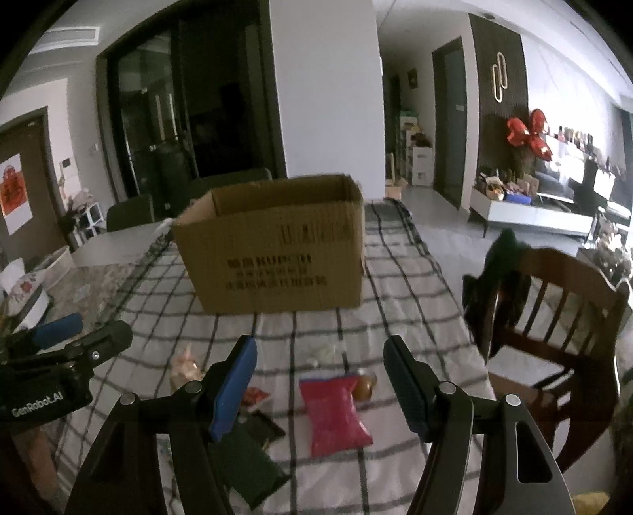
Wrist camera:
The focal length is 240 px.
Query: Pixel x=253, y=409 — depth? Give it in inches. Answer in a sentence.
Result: Pixel x=253, y=409 sits 8.0 in from the camera.
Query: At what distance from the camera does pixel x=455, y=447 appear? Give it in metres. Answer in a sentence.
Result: Pixel x=455, y=447 is at a depth of 0.045 m.
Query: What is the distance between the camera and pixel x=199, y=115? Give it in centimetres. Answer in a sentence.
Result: The z-distance from the camera to pixel x=199, y=115 is 126.6 cm.
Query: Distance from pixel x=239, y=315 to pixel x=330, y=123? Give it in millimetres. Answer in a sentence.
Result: Taking depth into account, pixel x=330, y=123 and pixel x=239, y=315 are 1260 mm apart.
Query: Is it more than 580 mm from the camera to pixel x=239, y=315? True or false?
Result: false
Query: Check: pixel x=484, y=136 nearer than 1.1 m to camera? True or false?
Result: false
